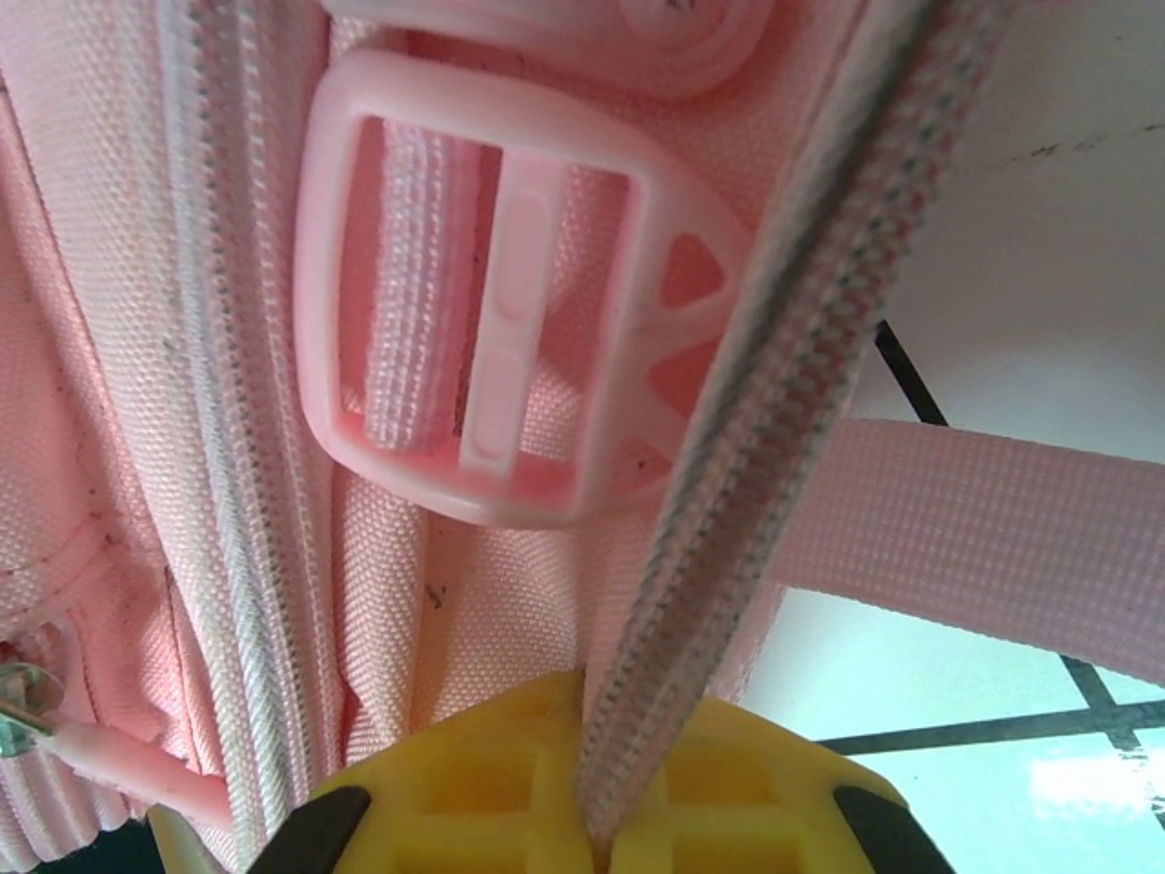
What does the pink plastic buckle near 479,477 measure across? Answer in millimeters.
Approximately 43 millimeters.
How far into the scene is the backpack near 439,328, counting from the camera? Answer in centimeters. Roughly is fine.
Approximately 8 centimeters.
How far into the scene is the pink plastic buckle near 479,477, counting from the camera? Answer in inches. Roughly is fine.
Approximately 3 inches.
